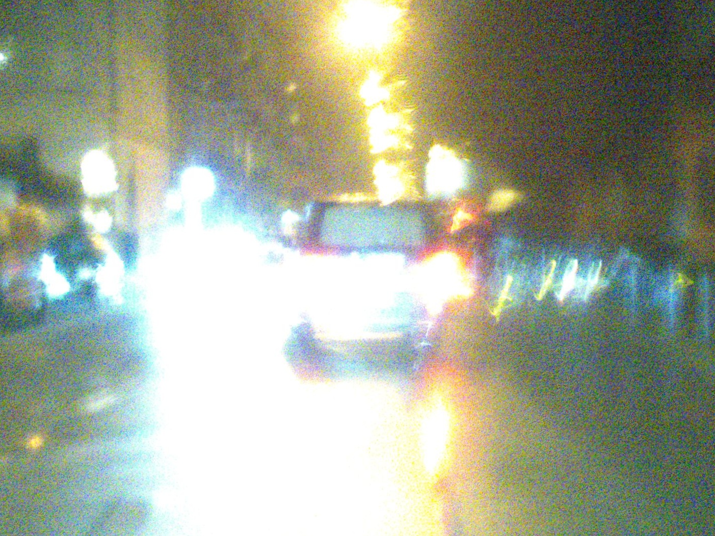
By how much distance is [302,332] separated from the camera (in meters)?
21.5

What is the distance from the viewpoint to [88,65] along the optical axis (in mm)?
51355

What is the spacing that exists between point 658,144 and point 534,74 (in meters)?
10.9

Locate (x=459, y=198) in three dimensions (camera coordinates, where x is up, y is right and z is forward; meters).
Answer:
(1.42, 2.11, 36.11)

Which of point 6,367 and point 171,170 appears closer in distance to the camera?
point 6,367

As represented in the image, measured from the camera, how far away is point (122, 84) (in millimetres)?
53241

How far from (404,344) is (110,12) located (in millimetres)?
31983

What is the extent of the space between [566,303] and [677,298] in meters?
4.84

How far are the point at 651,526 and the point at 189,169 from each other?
62.7 meters

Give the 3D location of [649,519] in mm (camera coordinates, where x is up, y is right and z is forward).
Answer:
(-1321, 1543, 9233)

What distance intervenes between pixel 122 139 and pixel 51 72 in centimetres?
297

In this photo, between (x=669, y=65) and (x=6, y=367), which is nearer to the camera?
(x=6, y=367)

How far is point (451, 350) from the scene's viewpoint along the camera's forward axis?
70.5 feet

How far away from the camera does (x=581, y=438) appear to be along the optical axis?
12864 mm

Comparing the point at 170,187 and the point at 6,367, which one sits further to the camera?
the point at 170,187

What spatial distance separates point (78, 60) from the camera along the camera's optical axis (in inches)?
2011

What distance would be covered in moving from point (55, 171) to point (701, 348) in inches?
1200

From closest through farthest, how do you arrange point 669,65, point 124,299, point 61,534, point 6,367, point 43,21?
1. point 61,534
2. point 6,367
3. point 124,299
4. point 669,65
5. point 43,21

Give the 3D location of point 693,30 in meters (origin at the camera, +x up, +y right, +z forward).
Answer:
(5.86, 8.37, 43.33)

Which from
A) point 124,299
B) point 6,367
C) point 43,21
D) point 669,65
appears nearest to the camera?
point 6,367

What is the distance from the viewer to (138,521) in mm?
9086

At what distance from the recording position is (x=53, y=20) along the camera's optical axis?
5040 cm

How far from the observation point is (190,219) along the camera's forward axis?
7108 cm
